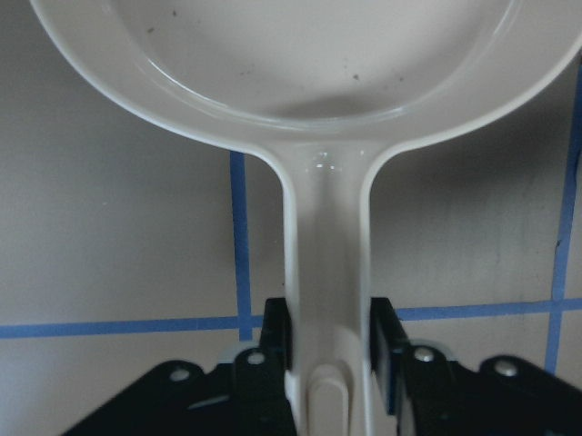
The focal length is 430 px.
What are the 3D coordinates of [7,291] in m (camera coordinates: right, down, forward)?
(-0.202, 0.052, 0.295)

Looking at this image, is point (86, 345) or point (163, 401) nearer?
point (163, 401)

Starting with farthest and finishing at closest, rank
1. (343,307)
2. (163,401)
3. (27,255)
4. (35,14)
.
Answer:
(27,255) > (35,14) > (343,307) > (163,401)

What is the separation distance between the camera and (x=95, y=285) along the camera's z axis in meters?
0.298

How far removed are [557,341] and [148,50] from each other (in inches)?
13.74

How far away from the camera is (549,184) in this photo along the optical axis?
0.998ft

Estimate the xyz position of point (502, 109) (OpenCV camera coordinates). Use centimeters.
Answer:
(7.2, -3.8, 14.9)

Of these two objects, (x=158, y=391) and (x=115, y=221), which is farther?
(x=115, y=221)

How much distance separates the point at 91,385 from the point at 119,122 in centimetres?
19.3

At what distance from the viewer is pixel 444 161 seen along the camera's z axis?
11.65 inches

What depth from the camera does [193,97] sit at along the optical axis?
19.4cm

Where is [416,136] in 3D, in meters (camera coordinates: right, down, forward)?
(0.043, -0.029, 0.154)

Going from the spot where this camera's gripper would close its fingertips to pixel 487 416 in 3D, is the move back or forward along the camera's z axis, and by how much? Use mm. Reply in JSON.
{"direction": "back", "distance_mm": 60}

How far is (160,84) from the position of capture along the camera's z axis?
7.34 inches

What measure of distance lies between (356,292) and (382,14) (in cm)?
12.9

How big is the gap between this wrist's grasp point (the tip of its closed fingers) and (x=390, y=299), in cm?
16.7

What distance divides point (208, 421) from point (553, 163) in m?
0.297

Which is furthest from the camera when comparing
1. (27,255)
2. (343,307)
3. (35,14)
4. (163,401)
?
(27,255)

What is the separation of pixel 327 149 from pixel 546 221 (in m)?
0.231

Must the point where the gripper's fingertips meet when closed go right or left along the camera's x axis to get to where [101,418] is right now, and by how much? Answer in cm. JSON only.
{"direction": "left", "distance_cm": 5.2}

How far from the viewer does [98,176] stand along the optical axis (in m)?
0.283

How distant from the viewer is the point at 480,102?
0.166 metres

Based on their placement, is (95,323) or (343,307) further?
(95,323)

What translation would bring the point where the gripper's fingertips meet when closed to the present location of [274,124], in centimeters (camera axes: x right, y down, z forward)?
(-2.3, -8.1, 3.6)

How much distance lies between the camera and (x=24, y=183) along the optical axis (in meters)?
0.281

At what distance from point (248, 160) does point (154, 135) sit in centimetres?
6.4

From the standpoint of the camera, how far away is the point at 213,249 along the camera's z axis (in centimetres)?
29.8
